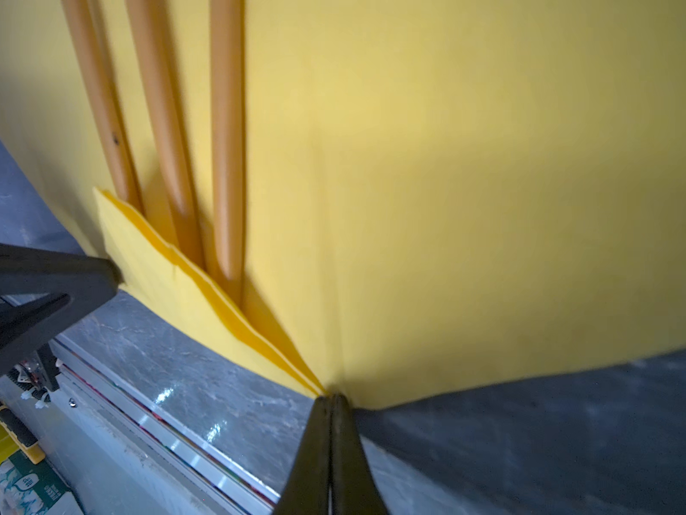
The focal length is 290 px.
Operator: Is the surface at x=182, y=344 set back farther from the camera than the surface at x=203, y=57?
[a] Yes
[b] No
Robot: a
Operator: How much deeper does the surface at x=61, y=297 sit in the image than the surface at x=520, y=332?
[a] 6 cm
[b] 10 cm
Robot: a
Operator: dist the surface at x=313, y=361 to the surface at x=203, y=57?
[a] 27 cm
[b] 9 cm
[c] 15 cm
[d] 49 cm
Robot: b
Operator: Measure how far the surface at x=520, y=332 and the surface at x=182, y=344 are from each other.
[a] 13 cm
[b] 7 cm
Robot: a
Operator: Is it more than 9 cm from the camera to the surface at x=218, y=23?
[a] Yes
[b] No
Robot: b
